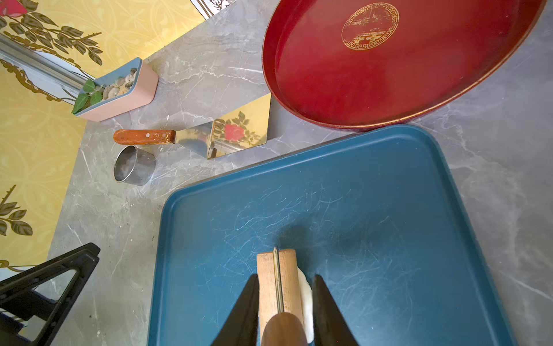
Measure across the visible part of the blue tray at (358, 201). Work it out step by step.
Actual size ≈ 37.9 cm
Edge pixels: (159, 235), (474, 235)
Size in pixels = 474 - 159 = 315 px
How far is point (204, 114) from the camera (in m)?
0.35
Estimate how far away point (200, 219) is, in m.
0.28
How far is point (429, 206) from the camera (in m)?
0.18
